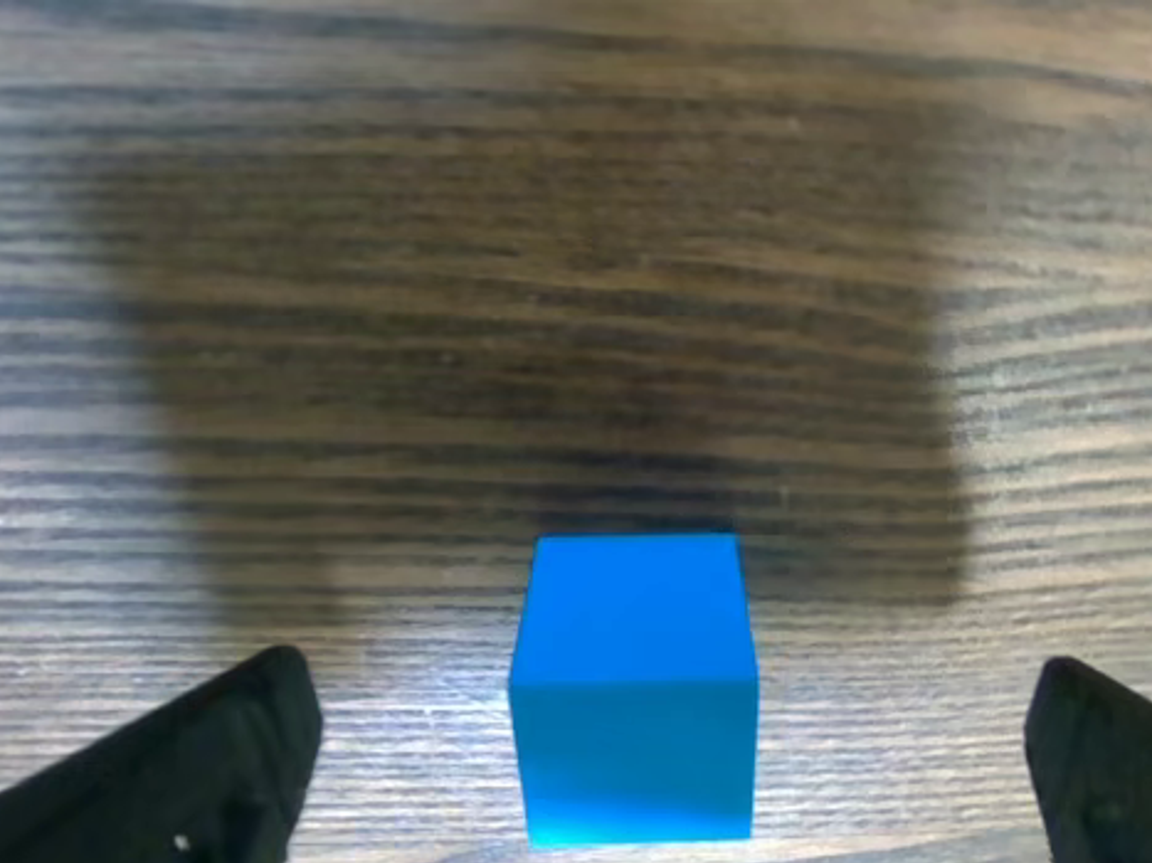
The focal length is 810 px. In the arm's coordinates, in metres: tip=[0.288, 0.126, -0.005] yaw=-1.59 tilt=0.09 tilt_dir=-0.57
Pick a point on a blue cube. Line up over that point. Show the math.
Blue cube: at (635, 664)
Spot straight below the gripper: (669, 700)
Offset right in the picture ≈ -0.004 m
Offset up in the picture ≈ 0.015 m
Picture right, in the arm's axes = (cos(yaw), sin(yaw)) = (cos(-1.59), sin(-1.59)) = (-0.019, -1.000)
Picture up, in the arm's axes = (-sin(yaw), cos(yaw)) = (1.000, -0.019)
Move = offset right × picture right + offset up × picture up = -0.004 × (-0.019, -1.000) + 0.015 × (1.000, -0.019) = (0.015, 0.004) m
New position = tip + move = (0.288, 0.126) + (0.015, 0.004) = (0.303, 0.130) m
Distance to move = √(0.015² + 0.004²) = 0.016 m
Lined up before moving (within 0.02 m)? 0.016 < 0.02, so yes
